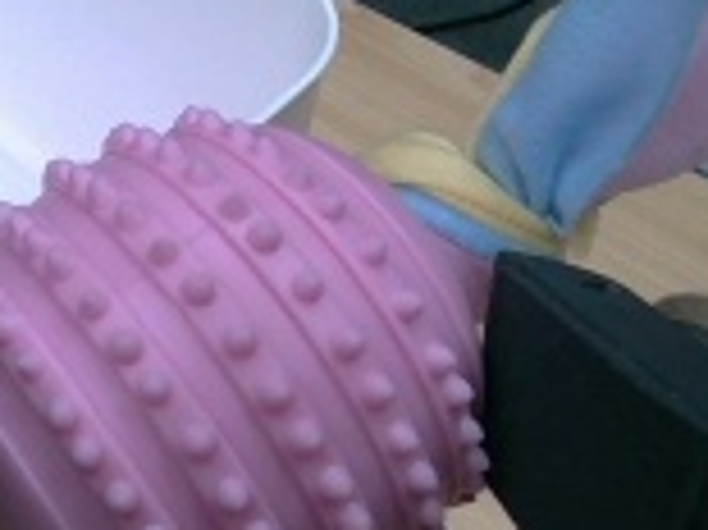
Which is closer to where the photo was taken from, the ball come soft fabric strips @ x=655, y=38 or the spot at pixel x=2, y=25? The nearer one is the ball come soft fabric strips @ x=655, y=38.
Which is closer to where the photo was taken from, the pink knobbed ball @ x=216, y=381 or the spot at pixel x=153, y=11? The nearer one is the pink knobbed ball @ x=216, y=381.
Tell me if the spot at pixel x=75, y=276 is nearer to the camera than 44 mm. No
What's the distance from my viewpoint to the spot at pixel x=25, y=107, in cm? Estimated at 37.8 cm.
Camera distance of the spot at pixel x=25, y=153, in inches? I'd say 15.3 in.
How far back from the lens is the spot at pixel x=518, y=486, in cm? 9.7 cm from the camera.
